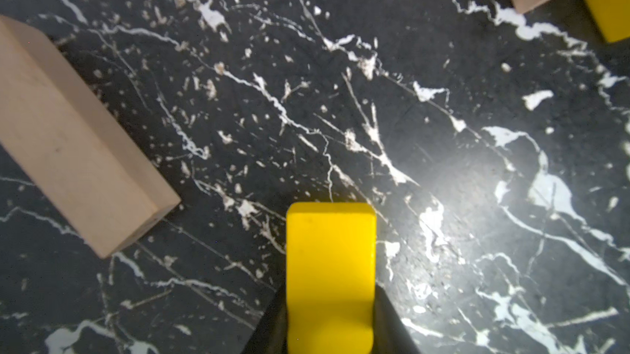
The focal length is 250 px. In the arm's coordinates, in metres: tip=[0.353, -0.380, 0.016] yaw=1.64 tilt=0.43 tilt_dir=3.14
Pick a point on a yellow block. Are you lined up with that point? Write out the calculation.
Yellow block: at (331, 270)
Where the gripper would land: (332, 300)
Error right in the picture ≈ -0.001 m
Error up in the picture ≈ 0.018 m
Picture right, in the arm's axes = (cos(yaw), sin(yaw)) = (cos(1.64), sin(1.64)) = (-0.069, 0.998)
Picture up, in the arm's axes = (-sin(yaw), cos(yaw)) = (-0.998, -0.069)
Move = error right × picture right + error up × picture up = -0.001 × (-0.069, 0.998) + 0.018 × (-0.998, -0.069) = (-0.018, -0.002) m
Goal = tip + move = (0.353, -0.380) + (-0.018, -0.002) = (0.335, -0.382) m
Length of the move = √((-0.018)² + (-0.002)²) = 0.018 m
Lined up (within 0.02 m)? 0.018 < 0.02, so yes
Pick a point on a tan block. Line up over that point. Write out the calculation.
Tan block: at (70, 135)
Where the gripper would land: (332, 300)
Error right in the picture ≈ -0.081 m
Error up in the picture ≈ 0.058 m
Picture right, in the arm's axes = (cos(yaw), sin(yaw)) = (cos(1.64), sin(1.64)) = (-0.069, 0.998)
Picture up, in the arm's axes = (-sin(yaw), cos(yaw)) = (-0.998, -0.069)
Move = error right × picture right + error up × picture up = -0.081 × (-0.069, 0.998) + 0.058 × (-0.998, -0.069) = (-0.052, -0.085) m
Goal = tip + move = (0.353, -0.380) + (-0.052, -0.085) = (0.301, -0.465) m
Length of the move = √((-0.052)² + (-0.085)²) = 0.100 m
Lined up already (within 0.02 m)? 0.100 ≥ 0.02, so no
